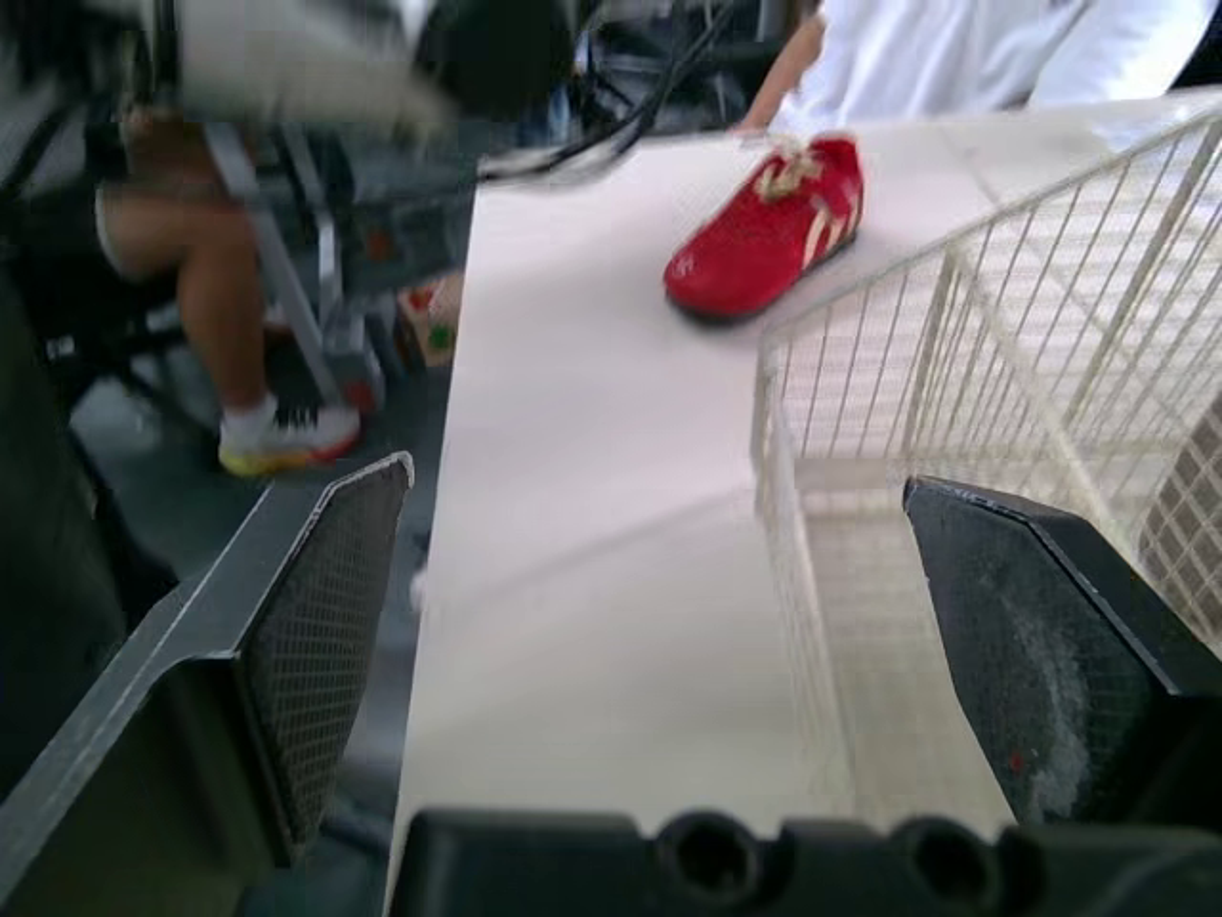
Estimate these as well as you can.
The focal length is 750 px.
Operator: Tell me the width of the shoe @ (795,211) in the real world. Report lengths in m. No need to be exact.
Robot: About 0.06 metres.
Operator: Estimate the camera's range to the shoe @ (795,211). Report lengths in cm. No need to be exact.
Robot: Roughly 44 centimetres from the viewpoint.
